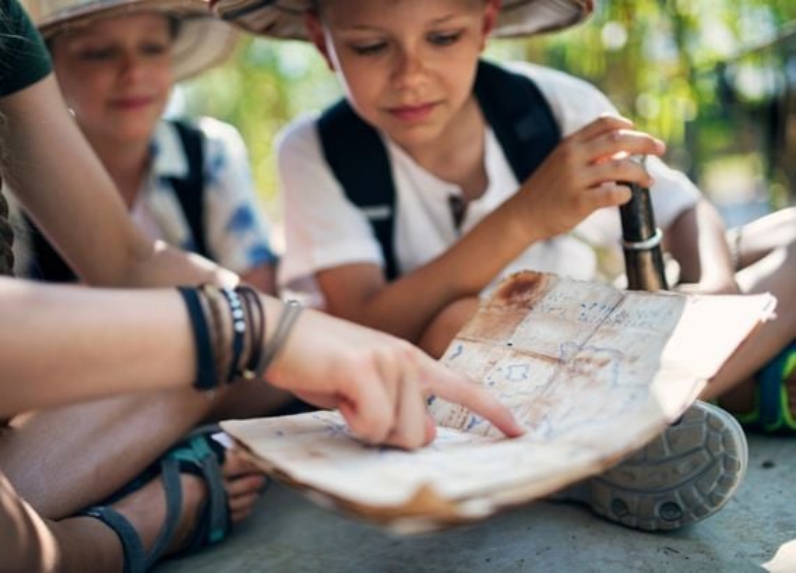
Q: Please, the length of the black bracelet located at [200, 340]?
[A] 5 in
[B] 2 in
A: [B] 2 in
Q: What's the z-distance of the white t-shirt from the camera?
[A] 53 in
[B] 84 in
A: [A] 53 in
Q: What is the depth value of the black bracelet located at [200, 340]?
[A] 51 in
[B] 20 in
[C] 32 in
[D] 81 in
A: [C] 32 in
